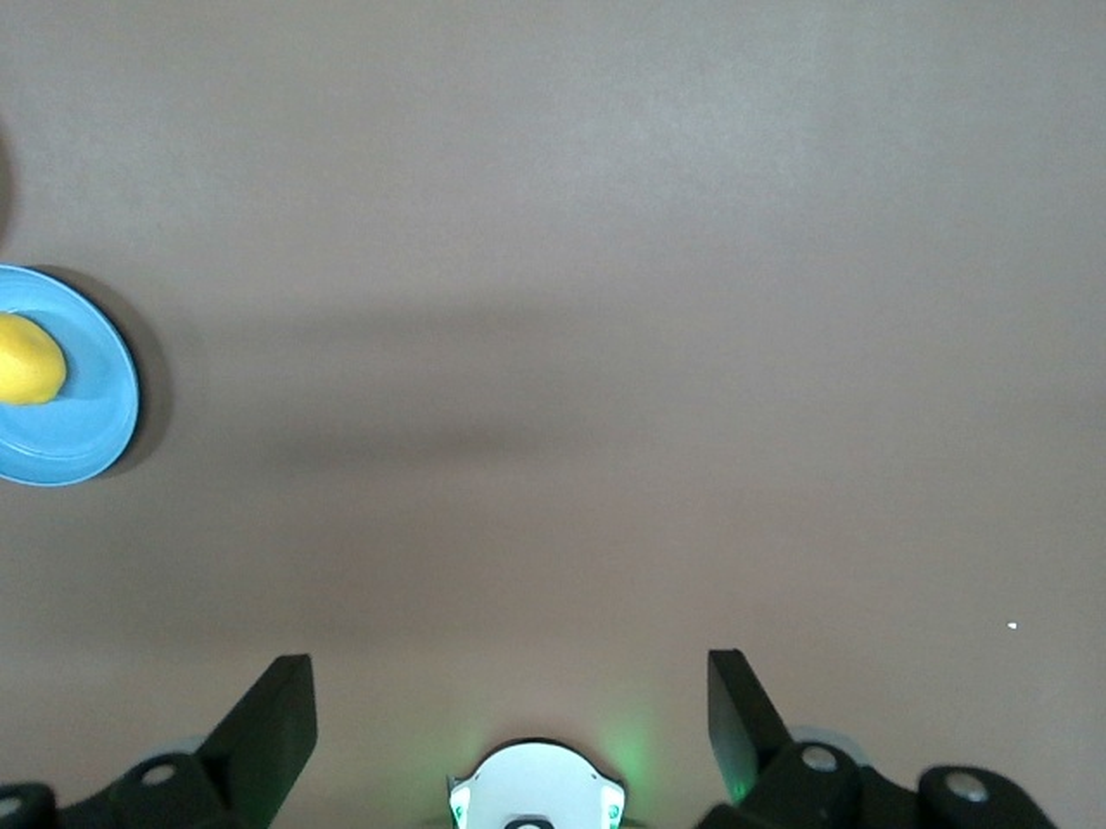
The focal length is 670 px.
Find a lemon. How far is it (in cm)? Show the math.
Position in the image: (31, 363)
Edge pixels: (33, 323), (33, 403)
Size in the image = 403 - 323 = 80 px
Real size ~ 6.7 cm
Distance = focal length * real size / size in the image = 670 * 6.7 / 80 = 56.1 cm
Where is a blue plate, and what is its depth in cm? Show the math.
Position in the image: (63, 441)
Edge pixels: (69, 287), (69, 484)
Size in the image = 484 - 287 = 197 px
Real size ~ 18.0 cm
Distance = focal length * real size / size in the image = 670 * 18.0 / 197 = 61.2 cm
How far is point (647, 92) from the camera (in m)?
0.511
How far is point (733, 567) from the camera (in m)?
0.629
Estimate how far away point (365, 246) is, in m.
0.553
